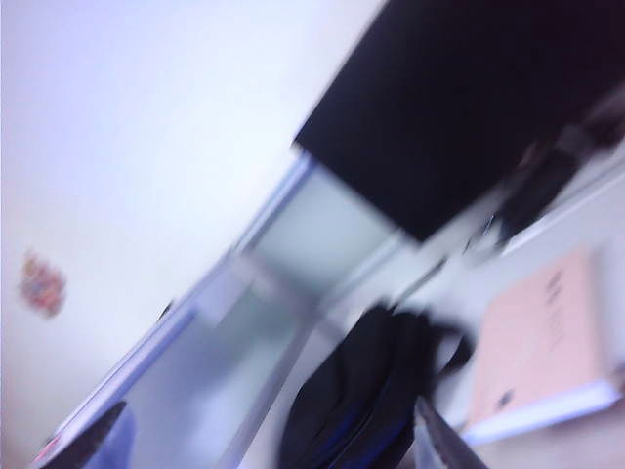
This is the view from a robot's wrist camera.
Operator: depth from camera for pixel x=528, y=149
Answer in centimeters. No need to be exact. Answer in JSON.
Robot: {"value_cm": 67}
Operator: From where this photo was taken, how far away is pixel x=395, y=163 (centimeters)? No need to be exact. Answer in JSON.
Robot: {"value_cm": 78}
Operator: Please give distance of pixel x=353, y=297 from pixel x=395, y=163. Answer in centimeters. No need to be exact. Answer in JSON.
Robot: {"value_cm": 47}
Operator: Distance from pixel x=405, y=284 to pixel x=224, y=160 (centimeters)? No need to be exact. Answer in JSON.
Robot: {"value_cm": 55}
Operator: distance from camera to pixel x=561, y=139 (centimeters)? No need to be exact. Answer in JSON.
Robot: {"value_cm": 71}
Operator: What's the camera depth reading for pixel x=405, y=284 (centimeters)? No need to be exact. Answer in JSON.
Robot: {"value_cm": 102}
Operator: Work out how far pixel x=224, y=160 is from the camera's viewpoint. Answer in centimeters. No need to be exact. Answer in JSON.
Robot: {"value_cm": 114}
Operator: Estimate how far from the lens pixel x=353, y=297 is. Answer in centimeters. No need to be exact. Answer in JSON.
Robot: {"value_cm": 115}
